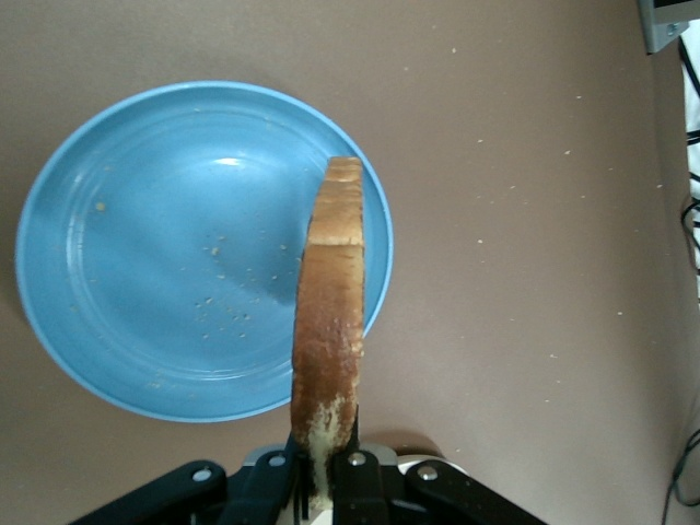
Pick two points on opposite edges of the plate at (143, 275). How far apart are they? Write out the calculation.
Real span: about 19.2 cm
Edge pixels: (64, 369), (339, 128)
Span in the image = sqrt((339 - 64)^2 + (369 - 128)^2) = 366 px
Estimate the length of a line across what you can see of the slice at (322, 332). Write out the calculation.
Real span: about 1.8 cm
Edge pixels: (295, 330), (362, 335)
Span in the image = sqrt((362 - 295)^2 + (335 - 330)^2) = 67 px
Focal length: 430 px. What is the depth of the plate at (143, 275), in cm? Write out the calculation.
Depth = focal length * real span / span in the image = 430 * 19.2 / 366 = 22.6 cm
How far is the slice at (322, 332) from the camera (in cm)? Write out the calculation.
Depth = focal length * real span / span in the image = 430 * 1.8 / 67 = 11.6 cm
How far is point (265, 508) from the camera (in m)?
0.090
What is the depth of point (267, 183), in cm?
24.8
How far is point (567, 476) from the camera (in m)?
0.525
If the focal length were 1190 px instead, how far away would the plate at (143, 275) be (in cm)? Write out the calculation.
Depth = focal length * real span / span in the image = 1190 * 19.2 / 366 = 62.4 cm
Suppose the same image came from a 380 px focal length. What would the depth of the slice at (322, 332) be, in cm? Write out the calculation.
Depth = focal length * real span / span in the image = 380 * 1.8 / 67 = 10.2 cm
